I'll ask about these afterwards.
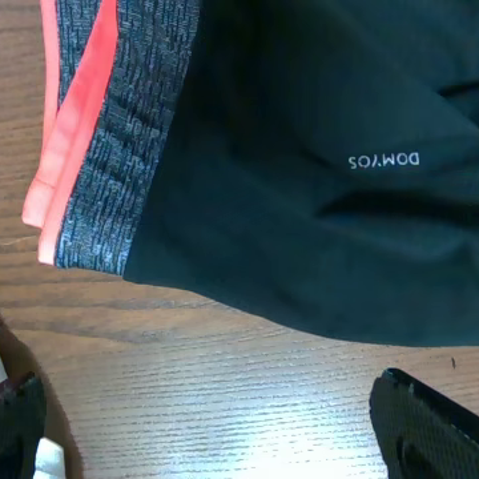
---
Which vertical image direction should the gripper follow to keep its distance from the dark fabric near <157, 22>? down
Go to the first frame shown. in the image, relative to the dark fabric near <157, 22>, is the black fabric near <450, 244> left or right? right
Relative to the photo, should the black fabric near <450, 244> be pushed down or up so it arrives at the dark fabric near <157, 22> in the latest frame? up
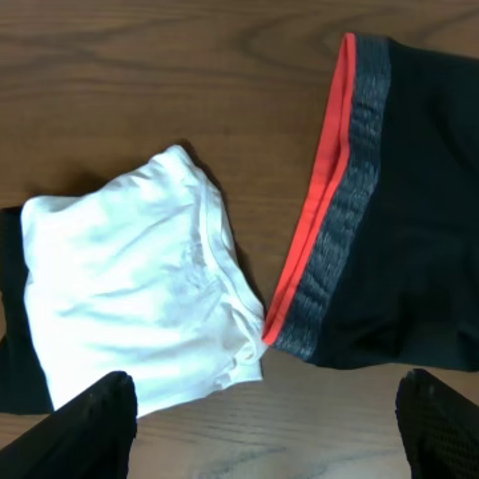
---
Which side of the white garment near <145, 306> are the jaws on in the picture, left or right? right
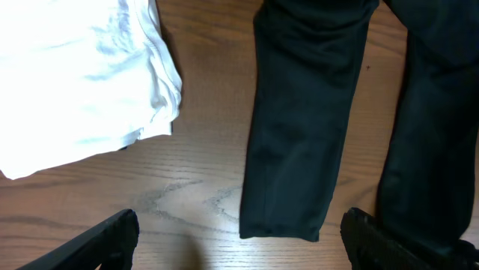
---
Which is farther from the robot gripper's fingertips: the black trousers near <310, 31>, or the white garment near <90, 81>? the black trousers
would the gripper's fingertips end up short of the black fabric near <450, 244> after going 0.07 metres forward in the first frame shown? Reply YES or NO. YES
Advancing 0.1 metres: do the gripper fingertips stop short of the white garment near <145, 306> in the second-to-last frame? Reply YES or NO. YES
